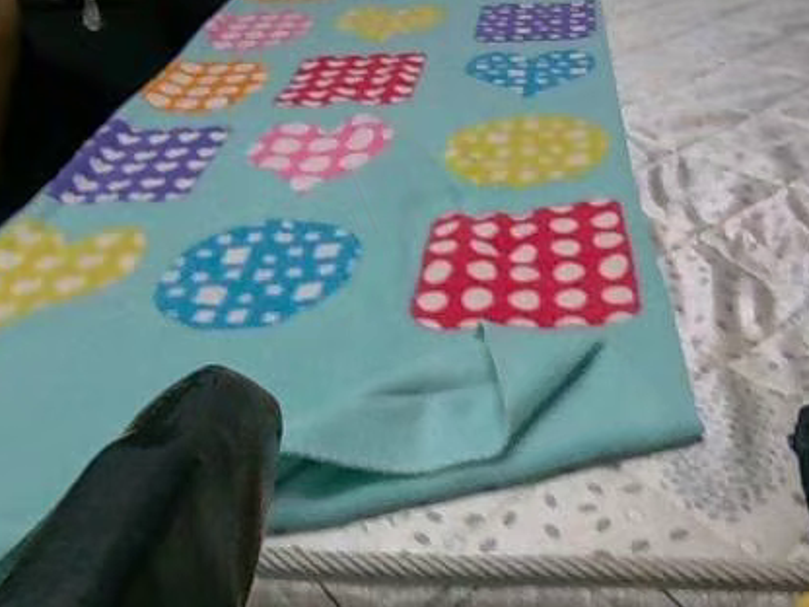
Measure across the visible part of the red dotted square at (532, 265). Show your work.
True span ~ 13.7 cm
Endpoints: (421, 270), (632, 262)
Apparent span = sqrt((632 - 421)**2 + (270 - 262)**2) = 211 px
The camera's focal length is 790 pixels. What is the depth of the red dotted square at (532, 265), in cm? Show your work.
Distance = focal length * true span / apparent span = 790 * 13.7 / 211 = 51.3 cm
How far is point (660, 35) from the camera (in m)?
0.840
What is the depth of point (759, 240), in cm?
52.6
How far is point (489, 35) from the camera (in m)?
0.866
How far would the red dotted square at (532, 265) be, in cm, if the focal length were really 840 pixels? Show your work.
Distance = focal length * true span / apparent span = 840 * 13.7 / 211 = 54.5 cm
